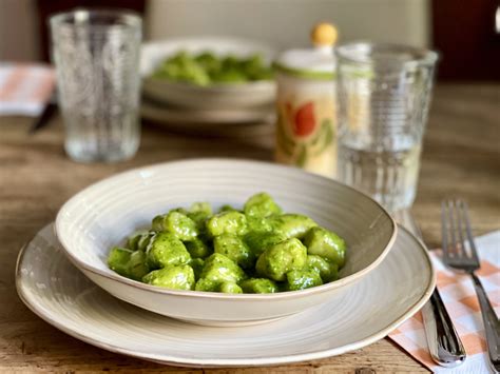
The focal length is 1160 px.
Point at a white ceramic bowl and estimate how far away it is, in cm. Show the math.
Pixel: (219, 188)
Edge pixels: (55, 229), (393, 235)
Apparent size = √((393 − 55)² + (235 − 229)²) = 338 px
True size ≈ 23.8 cm
Depth = focal length × true size / apparent size = 1160 × 23.8 / 338 = 81.7 cm
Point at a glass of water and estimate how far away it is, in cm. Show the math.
Pixel: (383, 119)
Edge pixels: (381, 201), (385, 45)
Apparent size = √((385 − 381)² + (201 − 45)²) = 156 px
True size ≈ 12.9 cm
Depth = focal length × true size / apparent size = 1160 × 12.9 / 156 = 95.9 cm
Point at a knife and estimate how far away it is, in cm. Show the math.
Pixel: (437, 315)
Edge pixels: (405, 210), (452, 366)
Apparent size = √((452 − 405)² + (366 − 210)²) = 163 px
True size ≈ 10.1 cm
Depth = focal length × true size / apparent size = 1160 × 10.1 / 163 = 71.9 cm
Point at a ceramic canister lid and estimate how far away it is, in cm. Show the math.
Pixel: (312, 56)
Edge pixels: (287, 74), (337, 36)
Apparent size = √((337 − 287)² + (74 − 36)²) = 63 px
True size ≈ 5.3 cm
Depth = focal length × true size / apparent size = 1160 × 5.3 / 63 = 97.6 cm
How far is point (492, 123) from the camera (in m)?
1.16
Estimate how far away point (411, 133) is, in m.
0.96
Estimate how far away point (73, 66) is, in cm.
105.4
